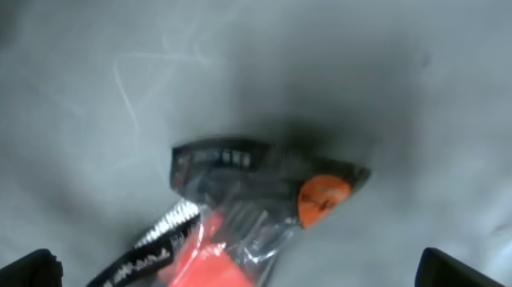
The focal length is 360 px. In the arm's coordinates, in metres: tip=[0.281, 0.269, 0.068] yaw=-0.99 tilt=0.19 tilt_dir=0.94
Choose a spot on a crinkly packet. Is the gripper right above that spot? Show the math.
Crinkly packet: at (215, 231)
Going straight down, the gripper lands at: (240, 222)
Error right in the picture ≈ -0.008 m
Error up in the picture ≈ -0.003 m
Picture right, in the arm's axes = (cos(yaw), sin(yaw)) = (cos(-0.99), sin(-0.99)) = (0.549, -0.836)
Picture up, in the arm's axes = (-sin(yaw), cos(yaw)) = (0.836, 0.549)
Move = error right × picture right + error up × picture up = -0.008 × (0.549, -0.836) + (-0.003) × (0.836, 0.549) = (-0.007, 0.005) m
Target = tip + move = (0.281, 0.269) + (-0.007, 0.005) = (0.274, 0.274) m
Distance to move = √((-0.007)² + 0.005²) = 0.009 m
Lined up (within 0.02 m)? 0.009 < 0.02, so yes
